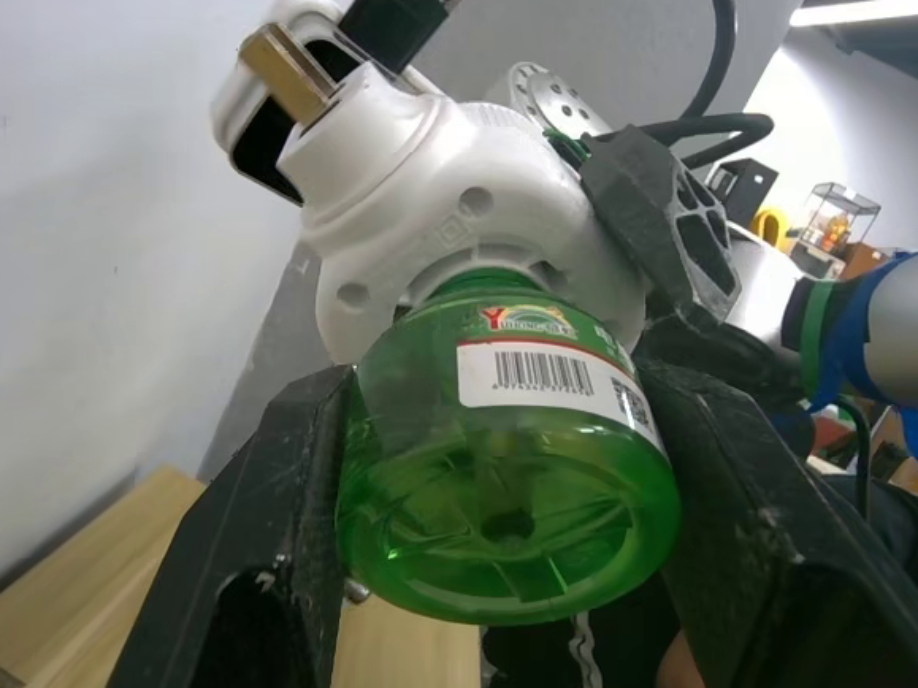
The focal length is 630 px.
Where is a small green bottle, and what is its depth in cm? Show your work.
Pixel: (509, 489)
Edge pixels: (348, 429), (669, 469)
Size in the image = √((669 − 348)² + (469 − 429)²) = 323 px
Physical size ≈ 3.8 cm
Distance from the camera = focal length × physical size ÷ size in the image = 630 × 3.8 ÷ 323 = 7.4 cm
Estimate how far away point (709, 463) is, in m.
0.070
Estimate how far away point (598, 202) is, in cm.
11.4
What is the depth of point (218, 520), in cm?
6.2
